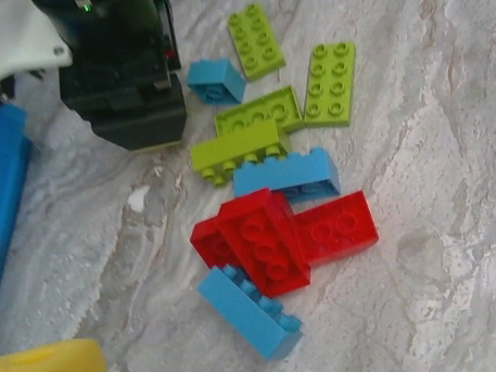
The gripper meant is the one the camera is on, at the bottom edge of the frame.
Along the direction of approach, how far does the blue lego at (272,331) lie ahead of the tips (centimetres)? 11.7 centimetres
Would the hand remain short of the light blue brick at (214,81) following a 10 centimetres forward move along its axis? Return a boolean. true
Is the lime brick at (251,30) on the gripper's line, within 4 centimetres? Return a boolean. false
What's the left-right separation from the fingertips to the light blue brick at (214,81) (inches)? 2.8 inches to the left
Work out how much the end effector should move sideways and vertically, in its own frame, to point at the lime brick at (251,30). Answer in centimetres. 5.0 centimetres to the left, then 5.1 centimetres up
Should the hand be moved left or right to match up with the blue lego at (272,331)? left
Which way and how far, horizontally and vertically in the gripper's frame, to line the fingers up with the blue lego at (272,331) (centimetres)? 2.3 centimetres to the left, then 9.7 centimetres down
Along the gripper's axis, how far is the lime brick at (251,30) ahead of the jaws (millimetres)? 296 millimetres
